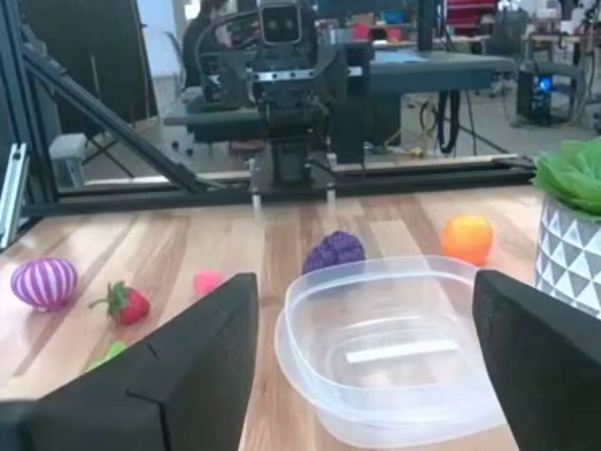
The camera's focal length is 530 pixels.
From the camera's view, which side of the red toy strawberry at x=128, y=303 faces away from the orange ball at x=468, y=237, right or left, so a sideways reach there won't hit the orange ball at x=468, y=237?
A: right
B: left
B

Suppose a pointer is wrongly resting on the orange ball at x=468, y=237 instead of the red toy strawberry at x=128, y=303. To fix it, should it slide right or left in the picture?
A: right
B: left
B

